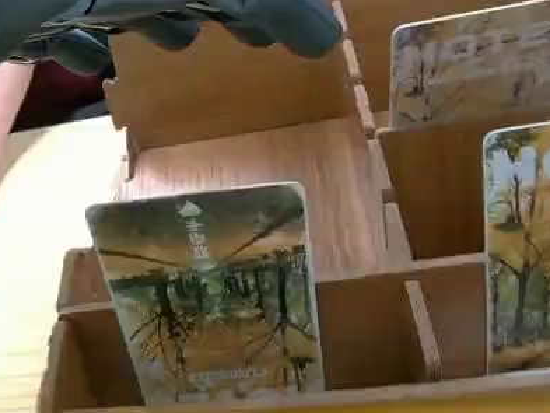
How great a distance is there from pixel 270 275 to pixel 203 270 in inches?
0.67

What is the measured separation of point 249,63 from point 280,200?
0.123 m

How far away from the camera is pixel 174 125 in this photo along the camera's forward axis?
26.2 centimetres

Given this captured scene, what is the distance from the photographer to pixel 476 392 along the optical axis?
14.1 cm

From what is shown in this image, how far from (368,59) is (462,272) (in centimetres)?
12.0

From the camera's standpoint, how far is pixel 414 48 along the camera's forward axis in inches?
6.67

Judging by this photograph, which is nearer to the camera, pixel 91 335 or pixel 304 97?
pixel 91 335

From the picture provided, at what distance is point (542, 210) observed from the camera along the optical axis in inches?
6.00

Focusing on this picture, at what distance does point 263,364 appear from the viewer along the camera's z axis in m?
0.172

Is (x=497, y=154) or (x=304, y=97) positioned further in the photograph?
(x=304, y=97)

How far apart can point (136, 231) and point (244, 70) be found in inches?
4.93

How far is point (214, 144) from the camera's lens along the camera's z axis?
264 mm

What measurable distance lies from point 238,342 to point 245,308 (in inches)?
0.49

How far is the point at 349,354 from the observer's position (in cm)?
17.3

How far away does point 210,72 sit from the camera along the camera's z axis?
0.251 m

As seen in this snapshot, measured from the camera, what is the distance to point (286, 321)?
164mm

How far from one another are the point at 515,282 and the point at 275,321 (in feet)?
0.202

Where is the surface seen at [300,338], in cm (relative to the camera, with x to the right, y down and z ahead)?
(0.6, 3.6, 16.7)

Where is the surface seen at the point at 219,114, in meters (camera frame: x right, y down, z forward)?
(-0.025, -0.040, 0.261)

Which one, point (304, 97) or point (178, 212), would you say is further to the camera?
point (304, 97)

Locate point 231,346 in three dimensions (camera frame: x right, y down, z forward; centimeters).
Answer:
(-1.3, 3.9, 16.8)
